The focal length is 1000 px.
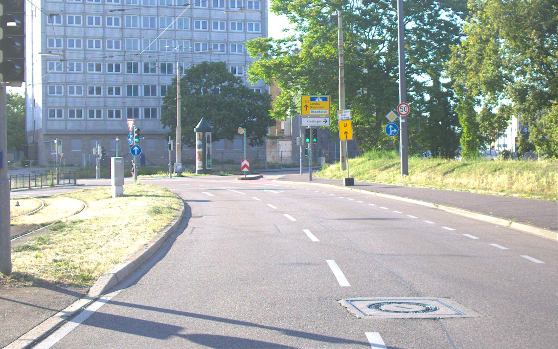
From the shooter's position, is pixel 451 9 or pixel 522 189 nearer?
pixel 522 189

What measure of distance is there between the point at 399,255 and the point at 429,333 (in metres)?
6.68

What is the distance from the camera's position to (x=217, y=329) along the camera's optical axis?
8.97 m

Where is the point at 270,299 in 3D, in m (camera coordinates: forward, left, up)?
(10.82, 0.07, -1.39)

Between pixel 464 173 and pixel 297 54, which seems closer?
pixel 464 173

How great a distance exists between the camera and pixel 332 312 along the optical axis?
9855mm

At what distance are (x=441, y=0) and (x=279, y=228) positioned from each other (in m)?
58.5

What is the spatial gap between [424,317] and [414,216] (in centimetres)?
1545

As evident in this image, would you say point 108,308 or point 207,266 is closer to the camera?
point 108,308

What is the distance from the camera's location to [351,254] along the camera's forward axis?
15.5 meters

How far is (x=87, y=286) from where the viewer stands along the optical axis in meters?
11.4

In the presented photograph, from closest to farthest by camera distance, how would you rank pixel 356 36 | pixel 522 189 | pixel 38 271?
1. pixel 38 271
2. pixel 522 189
3. pixel 356 36

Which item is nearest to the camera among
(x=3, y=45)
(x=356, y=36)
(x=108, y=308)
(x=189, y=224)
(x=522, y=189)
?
(x=108, y=308)

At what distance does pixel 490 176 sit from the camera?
36879 millimetres

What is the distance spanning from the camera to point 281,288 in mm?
11685

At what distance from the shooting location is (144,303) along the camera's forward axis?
1070 centimetres

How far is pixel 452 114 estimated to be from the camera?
73.3 m

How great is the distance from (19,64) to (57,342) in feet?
14.3

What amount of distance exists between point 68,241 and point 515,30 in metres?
33.5

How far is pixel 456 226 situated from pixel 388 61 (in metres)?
56.1

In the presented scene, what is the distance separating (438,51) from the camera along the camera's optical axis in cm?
7577

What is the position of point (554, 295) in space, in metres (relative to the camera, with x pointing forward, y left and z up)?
(11.16, -3.10, -1.38)

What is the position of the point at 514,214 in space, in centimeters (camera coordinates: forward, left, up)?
(2347, -560, -101)
